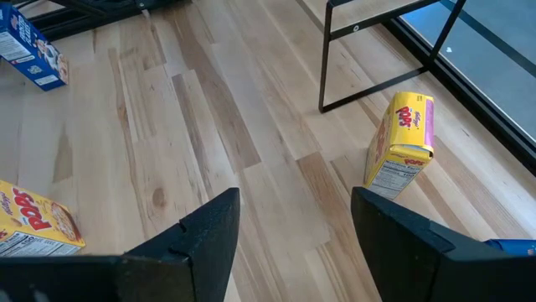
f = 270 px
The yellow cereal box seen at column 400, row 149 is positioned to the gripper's right.
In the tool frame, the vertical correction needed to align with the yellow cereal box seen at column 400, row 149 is 33 millimeters down.
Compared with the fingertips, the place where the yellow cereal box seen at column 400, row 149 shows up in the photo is higher.
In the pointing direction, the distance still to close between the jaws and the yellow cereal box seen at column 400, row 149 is 144 millimeters.
